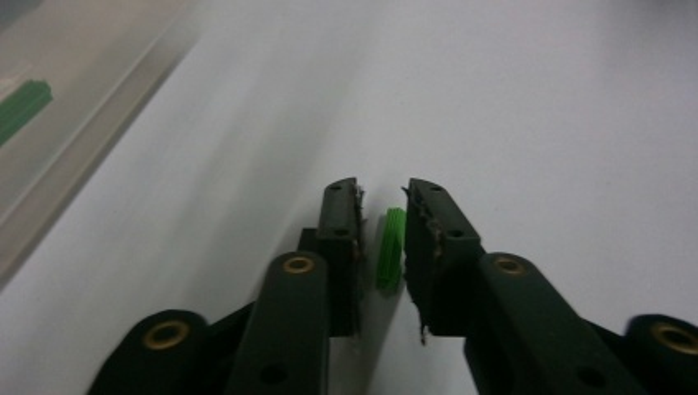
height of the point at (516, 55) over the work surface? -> 0 mm
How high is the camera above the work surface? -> 109 mm
